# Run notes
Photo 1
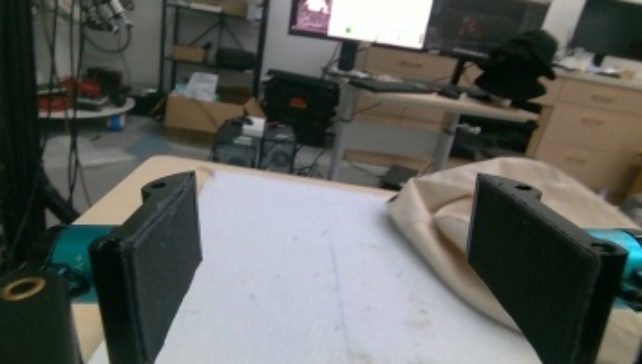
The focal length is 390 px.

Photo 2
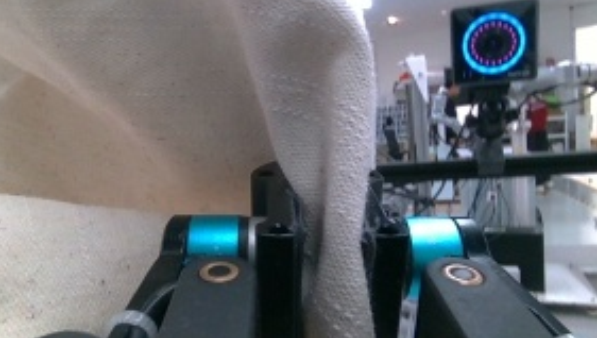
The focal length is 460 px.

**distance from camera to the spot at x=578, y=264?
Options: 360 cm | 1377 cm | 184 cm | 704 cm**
360 cm

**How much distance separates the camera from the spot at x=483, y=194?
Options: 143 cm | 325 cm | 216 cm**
325 cm

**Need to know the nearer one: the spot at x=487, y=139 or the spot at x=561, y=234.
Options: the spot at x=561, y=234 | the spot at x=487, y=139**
the spot at x=487, y=139

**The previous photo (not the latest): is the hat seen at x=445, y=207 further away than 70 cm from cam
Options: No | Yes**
No

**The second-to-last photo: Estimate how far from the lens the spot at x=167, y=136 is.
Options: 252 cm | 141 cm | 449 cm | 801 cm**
252 cm

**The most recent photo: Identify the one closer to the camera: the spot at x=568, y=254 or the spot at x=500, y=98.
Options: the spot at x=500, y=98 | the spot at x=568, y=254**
the spot at x=500, y=98

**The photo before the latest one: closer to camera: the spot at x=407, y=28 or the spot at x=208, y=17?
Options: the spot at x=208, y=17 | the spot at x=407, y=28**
the spot at x=407, y=28

